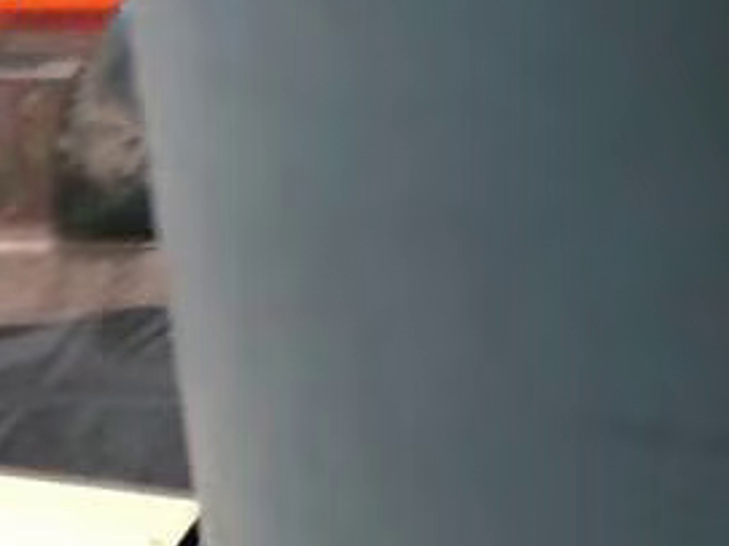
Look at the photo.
Q: Checking: how far is the point at 703,420 from my camera right now? Tell me briefly.
A: About 1.8 in from the camera.
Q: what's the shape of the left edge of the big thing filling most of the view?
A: it's a long, nearly straight edge that slants slightly.
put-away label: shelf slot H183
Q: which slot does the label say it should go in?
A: the label says it goes in slot H183.
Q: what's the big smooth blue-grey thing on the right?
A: can't tell, just a blurry blue-grey surface
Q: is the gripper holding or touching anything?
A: can't tell, no clear gripper in view
Q: How far do you reckon the point at 496,14 is from the spot seen at 663,283? Tell me briefly.
A: Straight line: 0.5 in.
